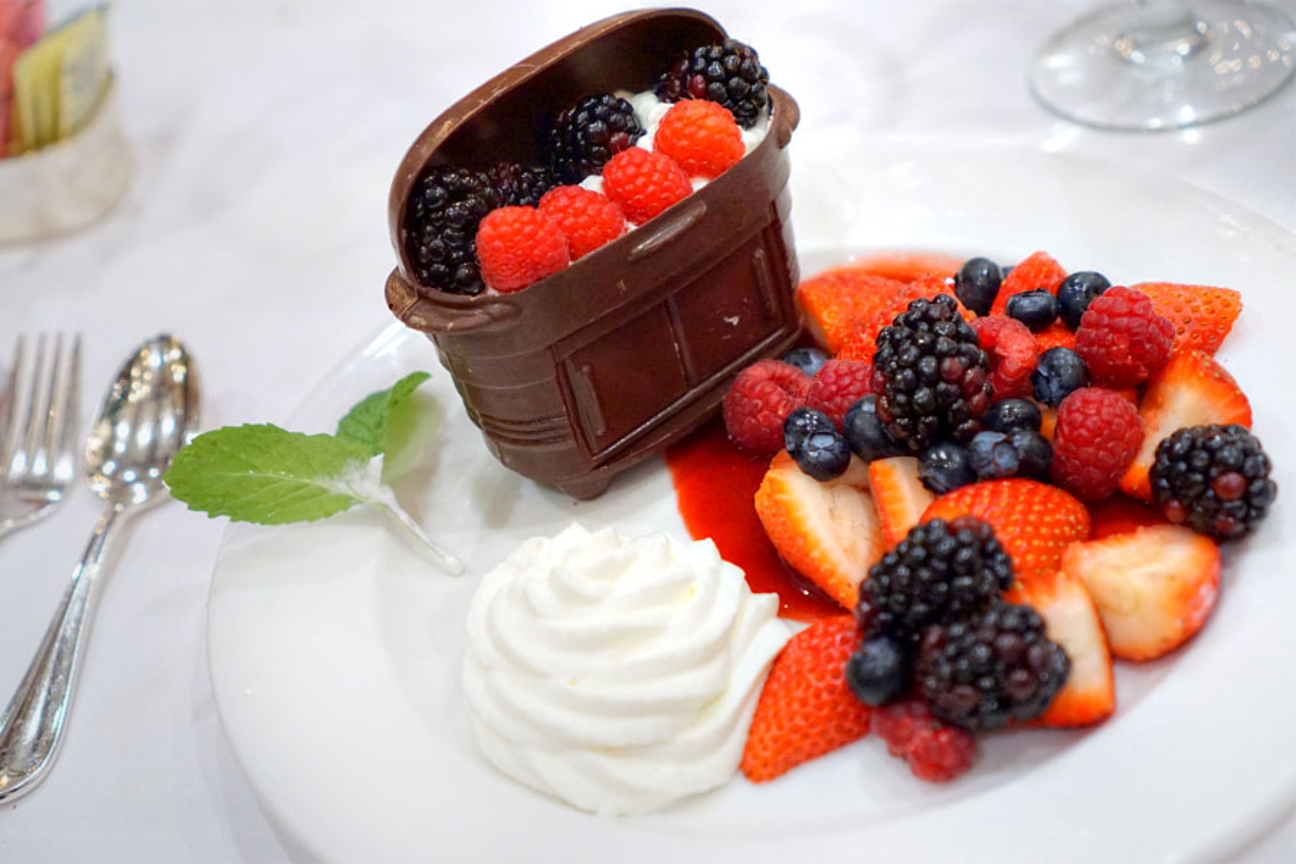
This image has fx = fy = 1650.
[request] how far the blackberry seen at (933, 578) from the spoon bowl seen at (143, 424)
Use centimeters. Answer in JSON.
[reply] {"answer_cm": 21.4}
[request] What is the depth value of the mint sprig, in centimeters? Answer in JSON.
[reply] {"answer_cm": 34.5}
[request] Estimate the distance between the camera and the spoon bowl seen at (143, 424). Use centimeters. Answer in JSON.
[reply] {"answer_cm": 40.3}
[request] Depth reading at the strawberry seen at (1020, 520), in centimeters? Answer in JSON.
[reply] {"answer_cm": 29.7}
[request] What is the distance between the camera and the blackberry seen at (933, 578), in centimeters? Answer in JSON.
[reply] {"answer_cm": 27.9}
